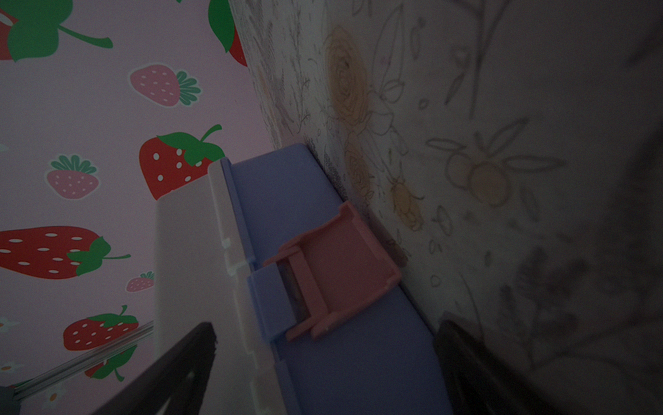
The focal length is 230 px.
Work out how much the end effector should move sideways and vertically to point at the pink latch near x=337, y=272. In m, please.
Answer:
0.006 meters to the right; 0.002 meters up
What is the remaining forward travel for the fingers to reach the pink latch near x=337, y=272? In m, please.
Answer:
0.032 meters
